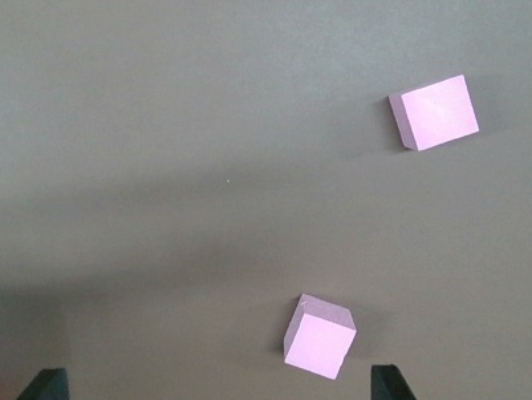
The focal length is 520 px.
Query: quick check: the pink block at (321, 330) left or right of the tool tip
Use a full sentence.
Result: Relative to the gripper, the pink block at (321, 330) is on the right.
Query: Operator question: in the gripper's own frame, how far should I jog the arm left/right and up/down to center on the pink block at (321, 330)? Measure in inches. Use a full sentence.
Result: Aligning the claw with the pink block at (321, 330) in gripper coordinates takes 3.3in to the right and 5.4in down.
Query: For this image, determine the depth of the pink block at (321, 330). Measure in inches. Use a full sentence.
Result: The range from the camera to the pink block at (321, 330) is 21.4in.
